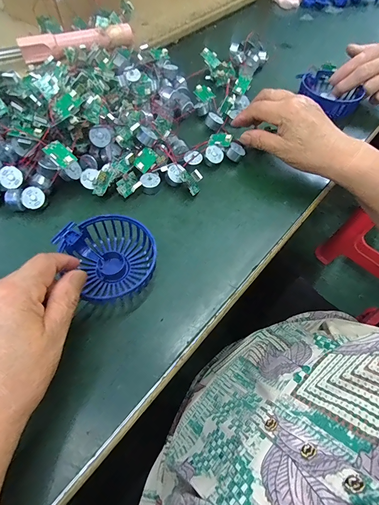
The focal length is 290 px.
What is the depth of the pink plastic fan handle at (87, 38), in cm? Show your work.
Edge pixels: (21, 51), (133, 36)
True size ≈ 17.4 cm
Size in the image = √((133 − 21)² + (51 − 36)²) = 113 px
Distance from the camera = focal length × true size ÷ size in the image = 290 × 17.4 ÷ 113 = 44.7 cm
